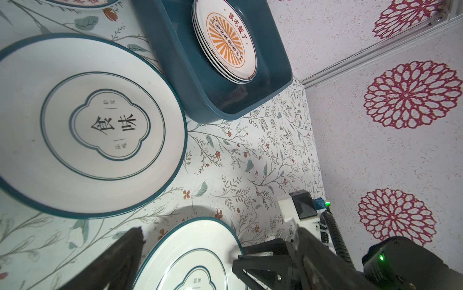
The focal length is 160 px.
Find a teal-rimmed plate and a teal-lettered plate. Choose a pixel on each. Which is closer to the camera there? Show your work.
Teal-rimmed plate: pixel (94, 130), depth ≈ 17.3 cm
Teal-lettered plate: pixel (188, 262), depth ≈ 21.1 cm
Comparison: 17.3 < 21.1
Closer to the camera: teal-rimmed plate
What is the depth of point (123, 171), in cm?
18.3
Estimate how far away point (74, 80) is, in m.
0.171
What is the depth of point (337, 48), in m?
0.594
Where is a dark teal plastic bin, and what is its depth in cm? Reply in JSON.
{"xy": [211, 107], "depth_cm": 19.8}
